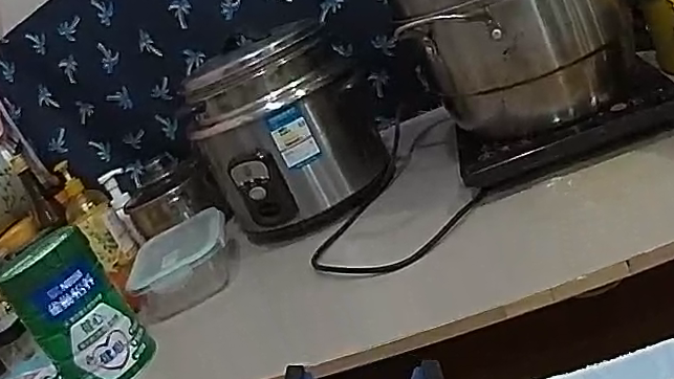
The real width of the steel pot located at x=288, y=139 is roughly 0.25 m.
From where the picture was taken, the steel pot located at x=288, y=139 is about 0.83 m away.
